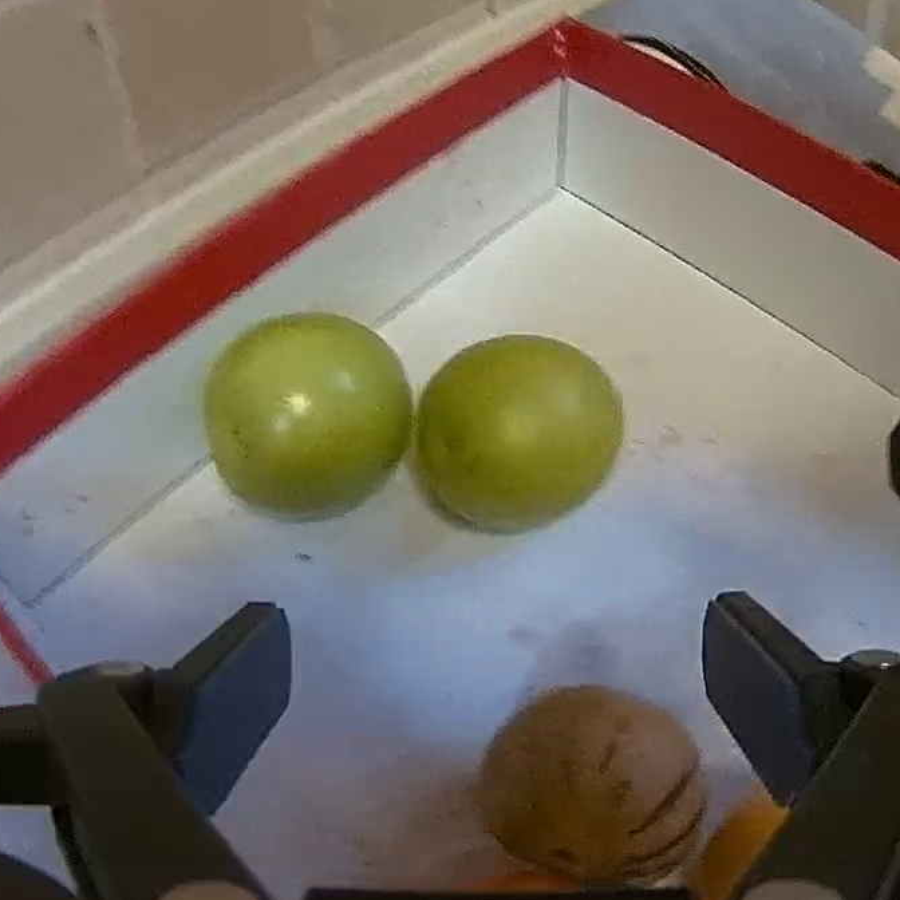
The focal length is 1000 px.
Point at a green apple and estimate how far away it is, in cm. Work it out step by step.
Location: (311, 398)
Opposite edges: (205, 415), (411, 415)
Apparent span = 411 - 205 = 206 px
Real span ≈ 4.9 cm
Depth = focal length · real span / apparent span = 1000 · 4.9 / 206 = 23.8 cm
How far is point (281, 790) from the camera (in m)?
0.210
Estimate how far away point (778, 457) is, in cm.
26.6
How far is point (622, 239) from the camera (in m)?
0.316
